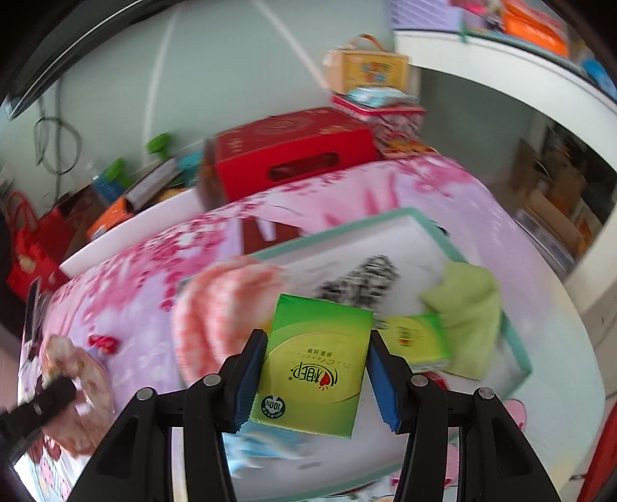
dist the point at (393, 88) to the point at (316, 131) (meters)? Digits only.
0.309
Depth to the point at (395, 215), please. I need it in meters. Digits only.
0.265
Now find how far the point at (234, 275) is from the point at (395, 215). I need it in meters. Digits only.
0.196
